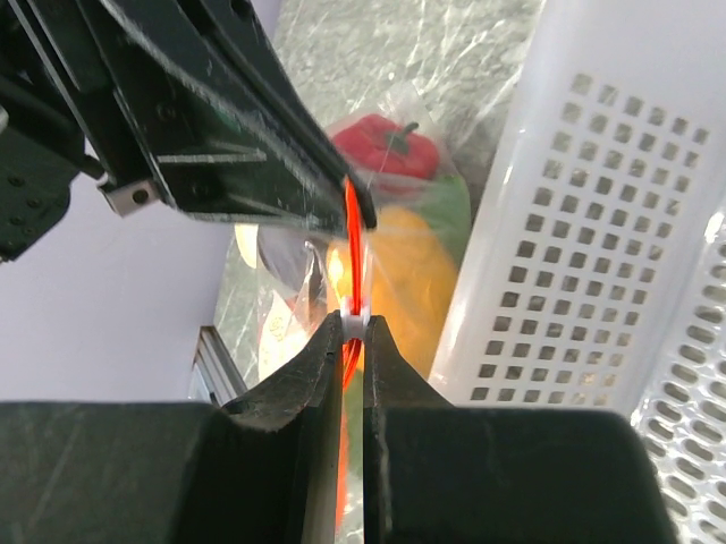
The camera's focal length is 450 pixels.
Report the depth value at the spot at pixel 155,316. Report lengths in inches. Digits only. 29.6
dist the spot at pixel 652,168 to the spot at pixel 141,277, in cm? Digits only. 72.1
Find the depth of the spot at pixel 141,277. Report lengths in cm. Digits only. 71.1
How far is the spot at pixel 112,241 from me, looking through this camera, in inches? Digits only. 26.3
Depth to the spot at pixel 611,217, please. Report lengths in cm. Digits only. 18.3
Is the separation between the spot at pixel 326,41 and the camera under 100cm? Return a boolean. true
